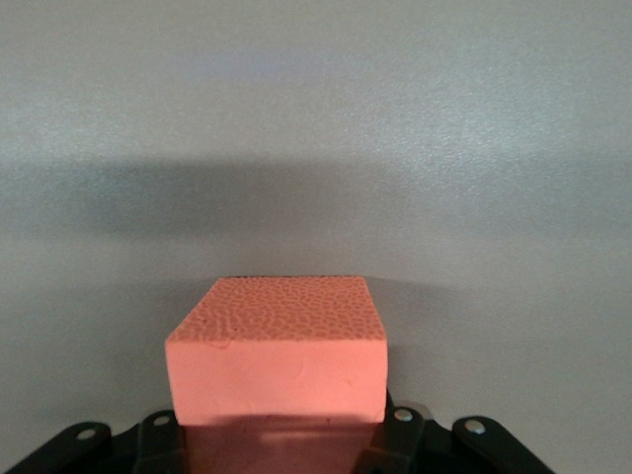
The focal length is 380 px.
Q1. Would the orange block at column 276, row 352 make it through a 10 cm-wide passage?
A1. Yep.

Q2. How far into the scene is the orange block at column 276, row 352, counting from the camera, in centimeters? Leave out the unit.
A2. 10.1

